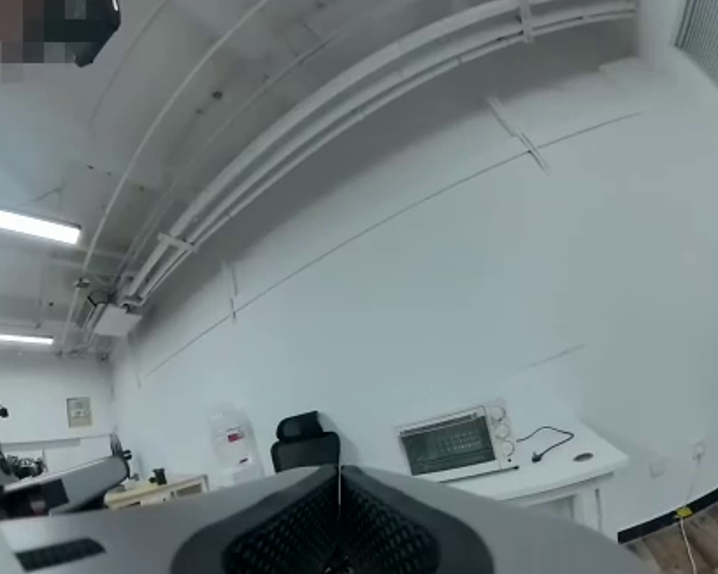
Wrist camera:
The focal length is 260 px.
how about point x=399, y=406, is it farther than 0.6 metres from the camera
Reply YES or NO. YES
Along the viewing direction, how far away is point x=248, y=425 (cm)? 182 centimetres
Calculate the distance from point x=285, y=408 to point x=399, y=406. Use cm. 86 centimetres
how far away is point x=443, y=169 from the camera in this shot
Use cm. 159 centimetres
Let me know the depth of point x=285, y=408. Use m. 1.70 metres
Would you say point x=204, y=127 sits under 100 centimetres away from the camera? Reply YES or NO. NO
